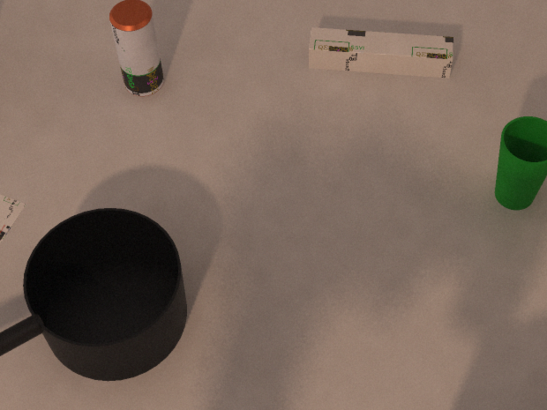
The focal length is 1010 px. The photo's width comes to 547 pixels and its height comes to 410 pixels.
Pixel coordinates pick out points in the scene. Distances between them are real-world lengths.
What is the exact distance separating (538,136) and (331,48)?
0.983 feet

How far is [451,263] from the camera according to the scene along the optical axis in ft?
3.905

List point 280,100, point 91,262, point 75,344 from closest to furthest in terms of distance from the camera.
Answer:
1. point 75,344
2. point 91,262
3. point 280,100

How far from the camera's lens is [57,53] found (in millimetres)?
1384

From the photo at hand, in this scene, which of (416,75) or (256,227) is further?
(416,75)

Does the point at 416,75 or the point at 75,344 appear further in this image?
the point at 416,75

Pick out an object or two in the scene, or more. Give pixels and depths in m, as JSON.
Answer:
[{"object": "can", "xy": [137, 47], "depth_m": 1.254}, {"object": "box", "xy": [380, 52], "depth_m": 1.319}, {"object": "pot", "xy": [86, 301], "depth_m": 1.169}, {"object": "cup", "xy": [527, 146], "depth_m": 1.202}]

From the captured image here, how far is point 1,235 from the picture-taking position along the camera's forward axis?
122.5 centimetres

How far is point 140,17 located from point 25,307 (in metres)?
0.376

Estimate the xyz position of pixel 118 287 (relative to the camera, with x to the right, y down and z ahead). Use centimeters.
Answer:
(-18.1, 9.6, 117.9)

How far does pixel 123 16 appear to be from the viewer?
1236 millimetres

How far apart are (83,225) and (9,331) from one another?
0.514 feet

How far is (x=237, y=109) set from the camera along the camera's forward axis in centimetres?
132.3

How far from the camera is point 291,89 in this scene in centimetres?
133.9

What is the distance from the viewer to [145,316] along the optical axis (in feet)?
3.797

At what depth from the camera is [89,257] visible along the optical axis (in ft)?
3.919

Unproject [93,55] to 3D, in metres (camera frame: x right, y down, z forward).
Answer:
(-0.247, -0.204, 1.380)

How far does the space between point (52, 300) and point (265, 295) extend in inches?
9.72
